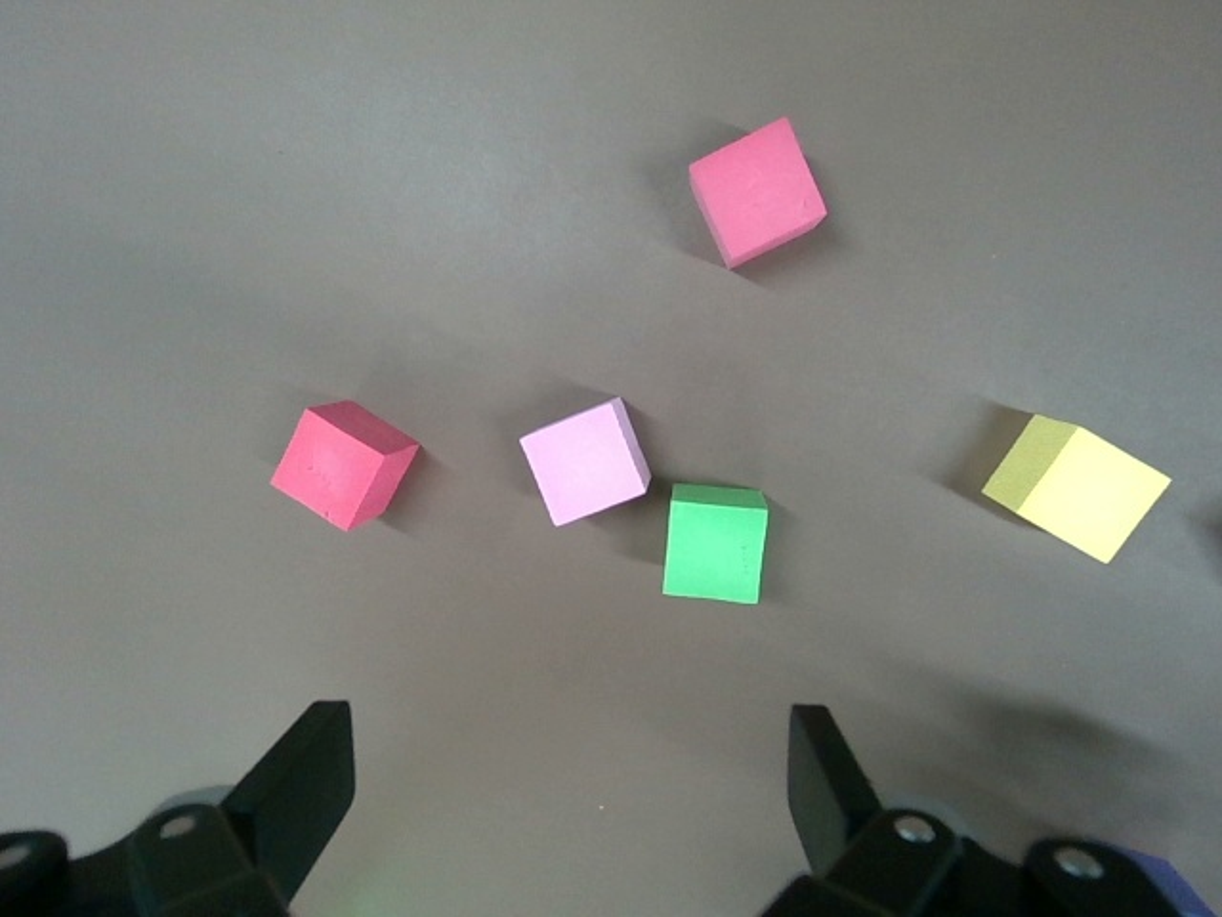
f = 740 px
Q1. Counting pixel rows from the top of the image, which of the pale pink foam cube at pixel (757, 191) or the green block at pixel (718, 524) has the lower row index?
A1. the pale pink foam cube

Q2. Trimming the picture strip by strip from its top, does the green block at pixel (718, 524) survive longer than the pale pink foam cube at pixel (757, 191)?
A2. yes

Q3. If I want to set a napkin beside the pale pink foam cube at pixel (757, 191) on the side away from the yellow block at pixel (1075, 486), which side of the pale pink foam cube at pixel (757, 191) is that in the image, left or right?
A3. left

